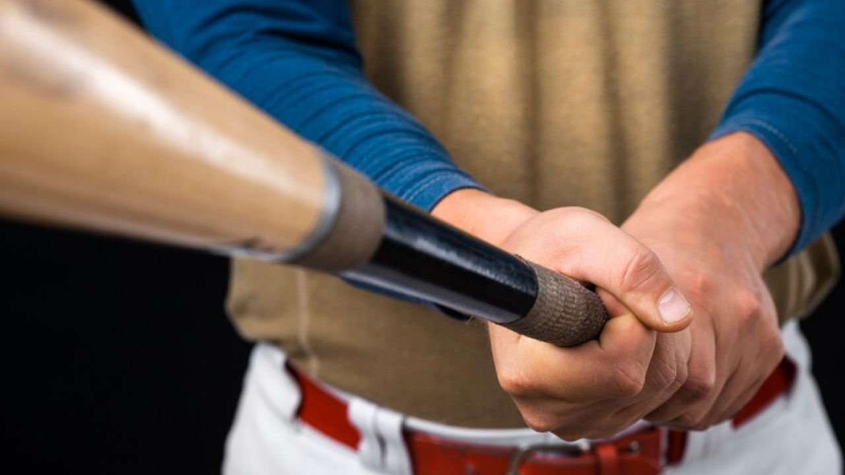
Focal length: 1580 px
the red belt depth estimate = 1049mm
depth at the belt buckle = 1046mm
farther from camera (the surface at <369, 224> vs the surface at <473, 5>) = The surface at <473, 5>
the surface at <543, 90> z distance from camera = 1018mm
